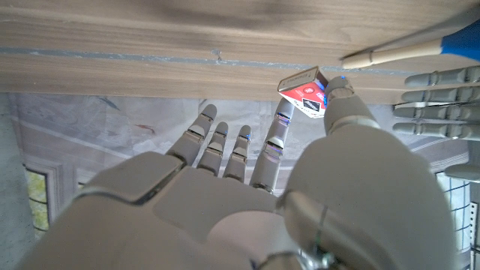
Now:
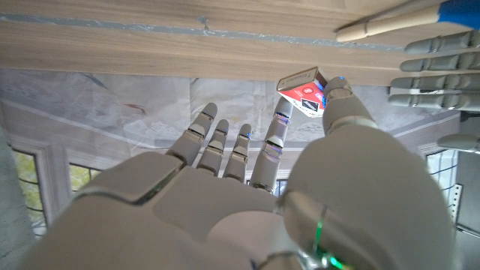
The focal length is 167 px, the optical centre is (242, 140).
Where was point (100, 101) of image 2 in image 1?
[112, 122]
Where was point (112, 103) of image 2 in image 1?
[124, 123]
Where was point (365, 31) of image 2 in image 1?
[370, 59]
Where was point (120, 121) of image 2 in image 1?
[130, 141]
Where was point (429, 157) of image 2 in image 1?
[438, 175]
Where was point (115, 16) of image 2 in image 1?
[136, 50]
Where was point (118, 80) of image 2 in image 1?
[131, 102]
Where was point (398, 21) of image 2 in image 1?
[402, 52]
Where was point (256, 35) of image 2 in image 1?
[265, 63]
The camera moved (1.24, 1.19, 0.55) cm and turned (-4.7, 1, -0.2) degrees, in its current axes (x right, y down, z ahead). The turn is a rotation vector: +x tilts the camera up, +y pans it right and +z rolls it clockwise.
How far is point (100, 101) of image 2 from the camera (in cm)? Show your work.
In image 1: (112, 122)
Lens distortion: small
Without the rotation = (112, 122) rotated by (4.7, -1, 0.2) degrees = (106, 107)
Shift in x = 106 - 100 = 6 px, too small to triangulate
Depth by eye ≈ 46.1 cm
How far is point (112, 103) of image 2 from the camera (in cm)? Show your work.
In image 1: (124, 123)
Lens distortion: small
Without the rotation = (124, 123) rotated by (4.7, -1, 0.2) degrees = (118, 108)
Shift in x = 118 - 112 = 6 px, too small to triangulate
Depth by eye ≈ 46.6 cm
